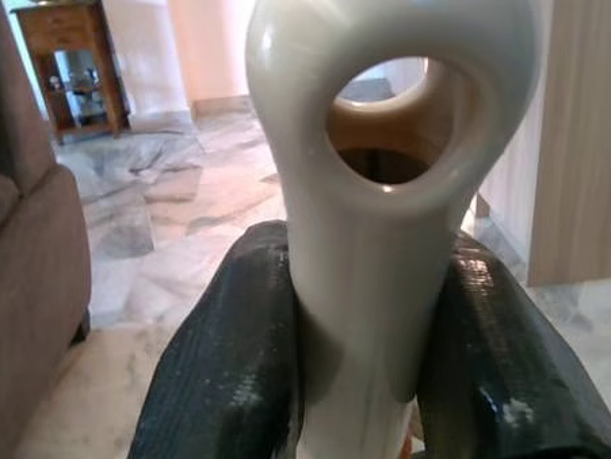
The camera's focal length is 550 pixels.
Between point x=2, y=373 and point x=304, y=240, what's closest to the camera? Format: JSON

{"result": "point x=304, y=240"}

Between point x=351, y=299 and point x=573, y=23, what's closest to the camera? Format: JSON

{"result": "point x=351, y=299"}

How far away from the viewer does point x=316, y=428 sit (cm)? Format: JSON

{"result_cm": 8.8}

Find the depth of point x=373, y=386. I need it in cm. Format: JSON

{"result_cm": 8.0}

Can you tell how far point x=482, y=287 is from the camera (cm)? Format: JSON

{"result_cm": 7.6}

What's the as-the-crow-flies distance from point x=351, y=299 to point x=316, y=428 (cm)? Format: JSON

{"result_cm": 3.0}

